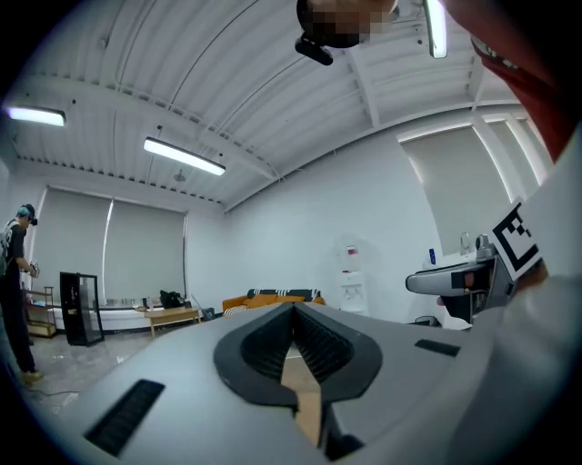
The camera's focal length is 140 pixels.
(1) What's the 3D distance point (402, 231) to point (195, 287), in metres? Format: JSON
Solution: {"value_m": 3.22}
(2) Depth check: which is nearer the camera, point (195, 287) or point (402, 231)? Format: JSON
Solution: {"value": "point (402, 231)"}
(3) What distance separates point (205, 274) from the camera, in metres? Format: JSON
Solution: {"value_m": 2.27}
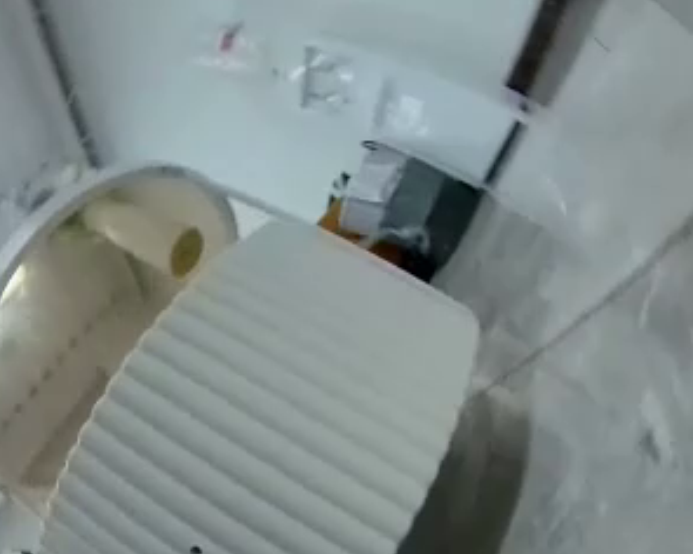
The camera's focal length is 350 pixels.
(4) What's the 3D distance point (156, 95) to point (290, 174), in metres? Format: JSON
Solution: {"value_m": 0.88}
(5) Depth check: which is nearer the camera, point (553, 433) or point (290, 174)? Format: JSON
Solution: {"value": "point (553, 433)"}
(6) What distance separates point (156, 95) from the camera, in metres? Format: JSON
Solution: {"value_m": 1.81}
